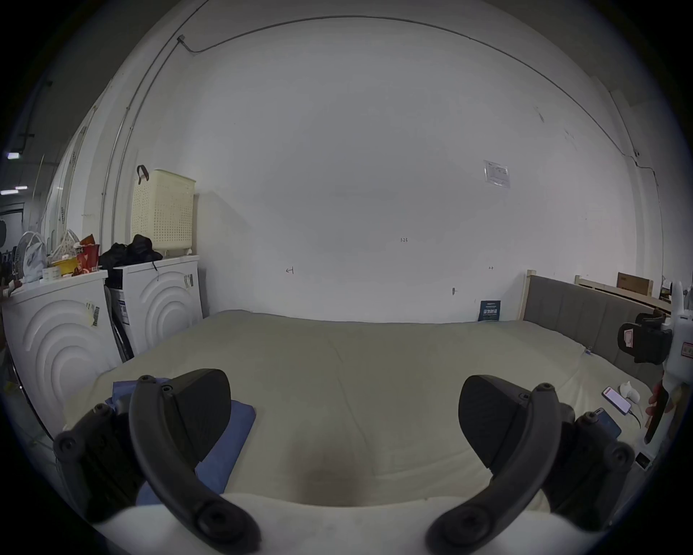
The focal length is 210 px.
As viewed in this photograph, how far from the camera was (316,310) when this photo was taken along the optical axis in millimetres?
1177

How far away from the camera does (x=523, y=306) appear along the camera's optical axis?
3.483 feet

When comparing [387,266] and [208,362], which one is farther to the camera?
[387,266]

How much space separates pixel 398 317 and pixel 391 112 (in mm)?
1279

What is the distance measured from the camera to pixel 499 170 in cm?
100.7

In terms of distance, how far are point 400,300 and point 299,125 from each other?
1239mm

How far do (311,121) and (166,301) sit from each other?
1.322 m

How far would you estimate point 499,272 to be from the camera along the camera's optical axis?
1.106 meters

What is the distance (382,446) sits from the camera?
336 mm

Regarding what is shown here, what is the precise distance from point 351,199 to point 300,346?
804 millimetres

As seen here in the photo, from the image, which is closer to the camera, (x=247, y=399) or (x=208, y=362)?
(x=247, y=399)

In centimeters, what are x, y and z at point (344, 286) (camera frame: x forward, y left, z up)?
(115.2, 1.6, -4.5)

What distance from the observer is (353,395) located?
0.510m

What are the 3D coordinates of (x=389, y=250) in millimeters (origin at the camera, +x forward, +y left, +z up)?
(1116, -239, 155)

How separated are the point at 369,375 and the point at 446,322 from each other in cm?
77.5

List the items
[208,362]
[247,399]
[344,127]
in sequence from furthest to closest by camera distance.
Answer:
[344,127]
[208,362]
[247,399]

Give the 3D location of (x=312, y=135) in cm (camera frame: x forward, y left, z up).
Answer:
(103.4, 20.7, 86.5)

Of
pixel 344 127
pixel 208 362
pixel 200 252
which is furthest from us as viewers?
pixel 200 252

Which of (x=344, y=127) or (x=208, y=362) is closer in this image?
(x=208, y=362)

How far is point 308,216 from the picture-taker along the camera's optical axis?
1108mm

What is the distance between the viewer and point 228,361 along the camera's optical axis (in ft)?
2.012

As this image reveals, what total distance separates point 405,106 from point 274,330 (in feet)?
5.034

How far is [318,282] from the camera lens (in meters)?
1.155
